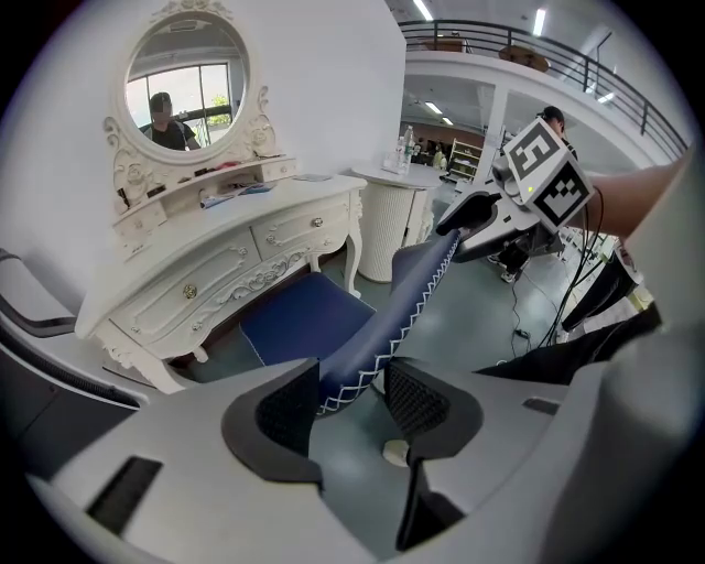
- Tell me the distance between the camera and the surface at (360, 153). Roughly is fine.
- It's about 110 cm away.
- Tell me the distance between the camera and the surface at (396, 133). Roughly is fine.
- It's about 133 cm away.
- Tell me the distance between the camera and the surface at (210, 187). Roughly is fine.
- It's about 47 cm away.
- Tell me the distance between the camera and the surface at (262, 226). Roughly is fine.
- It's about 40 cm away.
- Tell me the distance between the camera and the surface at (206, 324). Roughly is fine.
- It's about 35 cm away.
- Tell me the distance between the camera and the surface at (273, 207). Roughly is fine.
- It's about 38 cm away.
- distance camera the surface at (423, 423)
Roughly is fine.
- Close to 6 cm.
- Roughly how far is the surface at (360, 153) from the surface at (273, 207) in the actual scene? Roughly is fine.
- About 110 cm apart.
